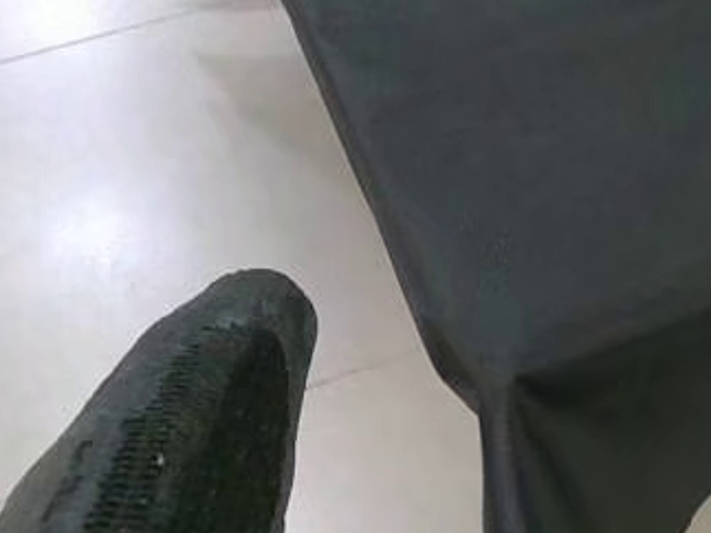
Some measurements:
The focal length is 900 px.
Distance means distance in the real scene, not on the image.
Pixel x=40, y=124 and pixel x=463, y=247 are 100cm apart.
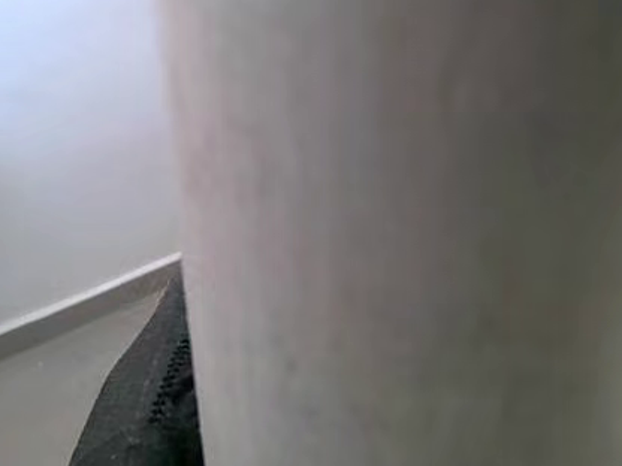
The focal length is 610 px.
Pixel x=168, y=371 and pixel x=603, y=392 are 5cm apart.
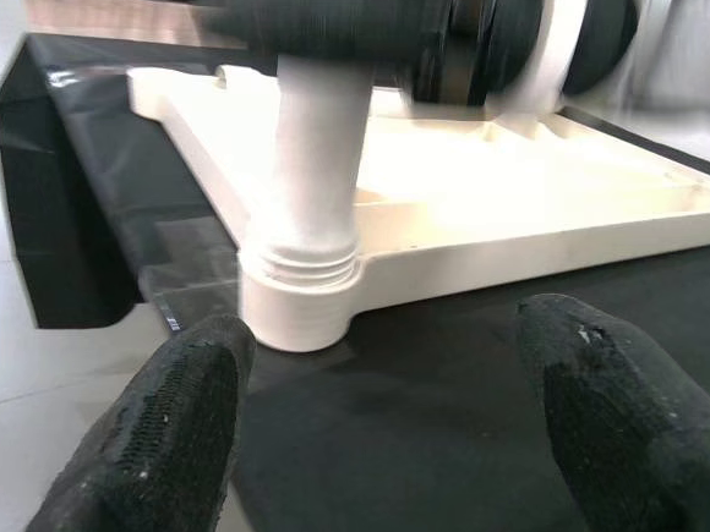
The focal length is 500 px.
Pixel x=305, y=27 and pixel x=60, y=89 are 40cm apart.
